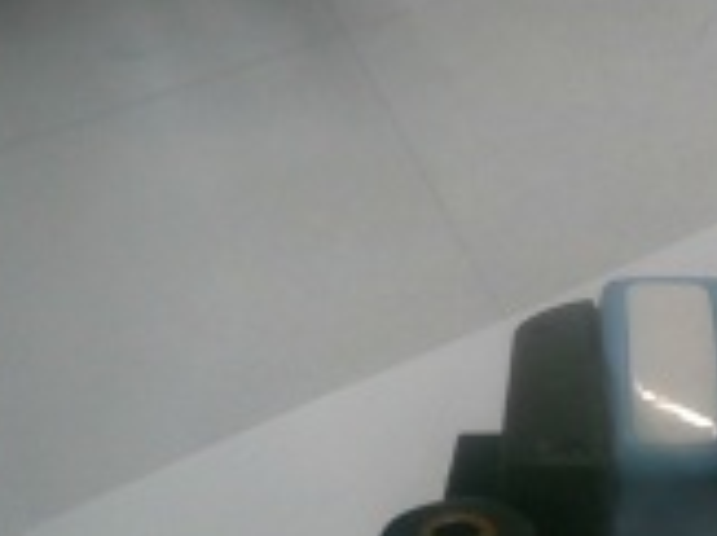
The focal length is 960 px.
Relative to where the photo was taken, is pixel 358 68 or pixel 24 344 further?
pixel 358 68

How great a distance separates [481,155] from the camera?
196mm

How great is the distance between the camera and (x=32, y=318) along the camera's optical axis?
195 mm

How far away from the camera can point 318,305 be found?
7.09 inches

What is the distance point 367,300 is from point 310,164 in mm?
40

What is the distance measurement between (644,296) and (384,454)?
74mm

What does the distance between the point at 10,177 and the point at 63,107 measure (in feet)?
0.073

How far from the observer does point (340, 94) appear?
0.218 m

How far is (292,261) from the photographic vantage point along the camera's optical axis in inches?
7.43

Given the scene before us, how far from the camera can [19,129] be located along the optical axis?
23.4 centimetres

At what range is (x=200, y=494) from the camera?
0.160 meters

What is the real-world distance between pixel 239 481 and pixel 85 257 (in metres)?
0.065

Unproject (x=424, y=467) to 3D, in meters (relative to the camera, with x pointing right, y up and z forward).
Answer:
(0.011, -0.032, 0.152)

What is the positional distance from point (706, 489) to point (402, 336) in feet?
0.302

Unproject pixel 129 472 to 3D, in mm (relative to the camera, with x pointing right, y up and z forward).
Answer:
(-36, -34, 166)

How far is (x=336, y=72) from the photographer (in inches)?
8.80

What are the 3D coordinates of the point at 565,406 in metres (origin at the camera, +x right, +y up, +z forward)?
(0.018, -0.012, 0.080)

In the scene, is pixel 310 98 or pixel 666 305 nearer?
pixel 666 305

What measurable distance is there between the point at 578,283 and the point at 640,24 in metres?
0.076

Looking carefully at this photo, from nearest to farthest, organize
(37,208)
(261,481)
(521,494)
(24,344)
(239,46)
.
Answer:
(521,494), (261,481), (24,344), (37,208), (239,46)

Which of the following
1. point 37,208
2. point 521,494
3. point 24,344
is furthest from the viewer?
point 37,208

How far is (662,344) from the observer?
8.7 cm
